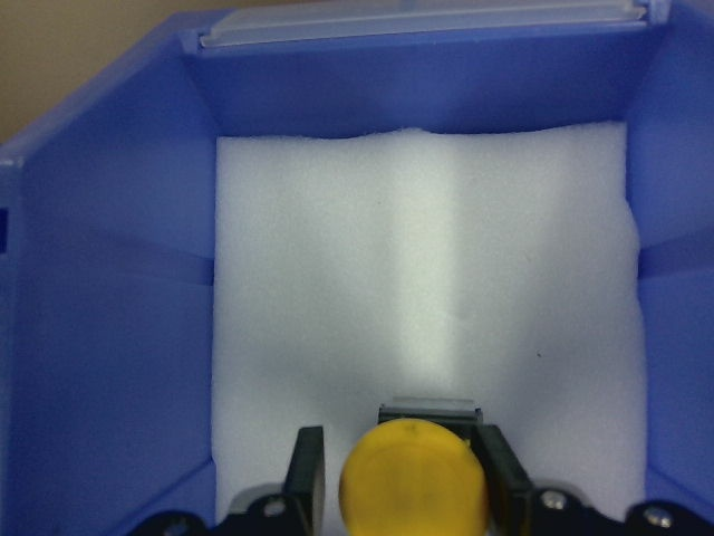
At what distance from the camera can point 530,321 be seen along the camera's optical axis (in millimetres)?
204

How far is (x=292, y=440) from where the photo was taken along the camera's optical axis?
0.208 m

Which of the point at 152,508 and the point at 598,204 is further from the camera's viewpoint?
the point at 598,204

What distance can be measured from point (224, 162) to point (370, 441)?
132 mm

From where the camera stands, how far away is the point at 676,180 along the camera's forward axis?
0.177m

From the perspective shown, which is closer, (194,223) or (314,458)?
(314,458)

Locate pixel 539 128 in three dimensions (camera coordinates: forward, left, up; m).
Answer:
(0.216, -0.073, 0.057)

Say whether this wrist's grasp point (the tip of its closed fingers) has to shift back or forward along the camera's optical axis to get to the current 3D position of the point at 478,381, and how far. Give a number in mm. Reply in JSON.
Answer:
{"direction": "forward", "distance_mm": 44}

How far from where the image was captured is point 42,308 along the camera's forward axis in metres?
0.120

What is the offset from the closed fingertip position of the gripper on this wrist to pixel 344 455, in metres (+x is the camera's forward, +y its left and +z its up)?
(0.045, 0.019, -0.016)

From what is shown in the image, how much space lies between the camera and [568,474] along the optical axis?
0.647 ft

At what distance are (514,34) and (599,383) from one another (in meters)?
0.133

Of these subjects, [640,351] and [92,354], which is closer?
[92,354]

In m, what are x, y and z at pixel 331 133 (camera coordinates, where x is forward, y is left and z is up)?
(0.221, 0.014, 0.056)

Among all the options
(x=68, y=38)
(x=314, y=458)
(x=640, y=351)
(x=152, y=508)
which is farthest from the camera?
(x=68, y=38)

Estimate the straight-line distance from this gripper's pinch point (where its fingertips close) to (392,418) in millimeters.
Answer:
30

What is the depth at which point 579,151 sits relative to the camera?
20.8 cm

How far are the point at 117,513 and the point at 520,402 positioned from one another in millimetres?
143

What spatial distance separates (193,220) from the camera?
200 mm

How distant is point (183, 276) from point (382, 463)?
0.319ft

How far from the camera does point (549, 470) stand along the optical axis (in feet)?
0.650

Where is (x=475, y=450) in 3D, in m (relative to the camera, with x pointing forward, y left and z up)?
(0.155, -0.034, -0.056)

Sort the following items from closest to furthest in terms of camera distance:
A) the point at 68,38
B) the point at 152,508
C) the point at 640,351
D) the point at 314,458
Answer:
the point at 314,458
the point at 152,508
the point at 640,351
the point at 68,38

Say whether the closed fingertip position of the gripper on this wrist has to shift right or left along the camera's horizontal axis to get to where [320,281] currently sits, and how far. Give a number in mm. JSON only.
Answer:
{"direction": "left", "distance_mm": 29}

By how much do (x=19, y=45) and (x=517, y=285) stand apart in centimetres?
28.4

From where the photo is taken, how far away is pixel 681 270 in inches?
6.87

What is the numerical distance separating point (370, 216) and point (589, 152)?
9.2 centimetres
